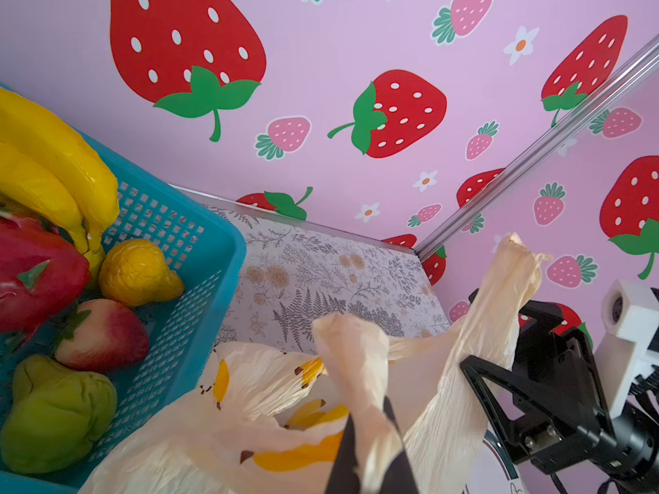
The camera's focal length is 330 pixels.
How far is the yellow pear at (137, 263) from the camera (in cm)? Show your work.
Real span ≈ 6.5 cm
Opposite edges: (133, 239), (145, 304)
Span in the image = √((145 - 133)² + (304 - 239)²) = 66 px
Distance from the camera = focal length · real span / span in the image = 330 · 6.5 / 66 = 32.5 cm
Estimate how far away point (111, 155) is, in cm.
34.7
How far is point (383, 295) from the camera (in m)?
0.714
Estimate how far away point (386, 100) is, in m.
0.566
